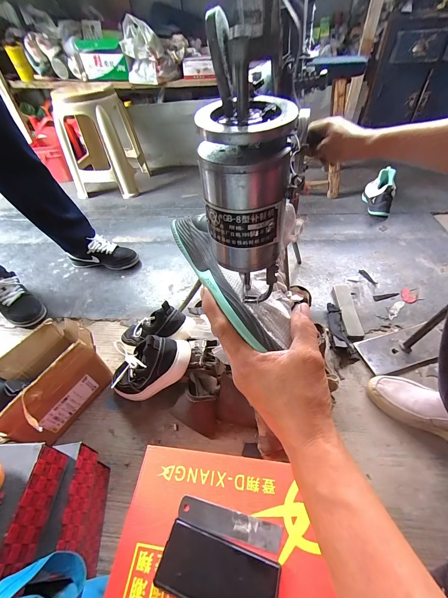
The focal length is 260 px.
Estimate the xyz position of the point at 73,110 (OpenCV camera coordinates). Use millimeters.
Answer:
(-587, -734, 1024)

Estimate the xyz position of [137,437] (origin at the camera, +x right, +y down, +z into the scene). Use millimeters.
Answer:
(-201, 320, 608)

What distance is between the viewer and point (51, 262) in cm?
100.9

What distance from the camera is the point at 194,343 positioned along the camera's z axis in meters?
0.639

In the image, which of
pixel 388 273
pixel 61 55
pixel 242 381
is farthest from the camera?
pixel 61 55

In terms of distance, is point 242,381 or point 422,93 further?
point 422,93

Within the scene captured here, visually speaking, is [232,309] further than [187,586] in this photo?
No

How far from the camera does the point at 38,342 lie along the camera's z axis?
23.05 inches

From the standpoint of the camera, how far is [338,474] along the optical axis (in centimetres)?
18.6

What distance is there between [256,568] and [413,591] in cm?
31.3

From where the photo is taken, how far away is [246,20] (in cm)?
98.9

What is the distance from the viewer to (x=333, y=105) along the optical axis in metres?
1.033

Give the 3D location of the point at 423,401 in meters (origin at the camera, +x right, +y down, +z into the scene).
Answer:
(0.422, 0.216, 0.555)

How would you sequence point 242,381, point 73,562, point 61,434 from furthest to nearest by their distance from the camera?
1. point 61,434
2. point 73,562
3. point 242,381

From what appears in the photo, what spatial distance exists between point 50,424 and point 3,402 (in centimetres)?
10.4

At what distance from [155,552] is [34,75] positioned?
5.346 ft

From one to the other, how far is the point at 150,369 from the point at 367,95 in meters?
1.487

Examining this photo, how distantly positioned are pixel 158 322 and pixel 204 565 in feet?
1.421

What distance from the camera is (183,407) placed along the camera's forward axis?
0.571m

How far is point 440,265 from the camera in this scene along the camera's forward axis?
2.918 feet

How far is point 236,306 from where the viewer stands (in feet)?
0.880

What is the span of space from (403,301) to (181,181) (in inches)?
49.83

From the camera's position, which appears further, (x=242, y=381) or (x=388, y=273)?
(x=388, y=273)
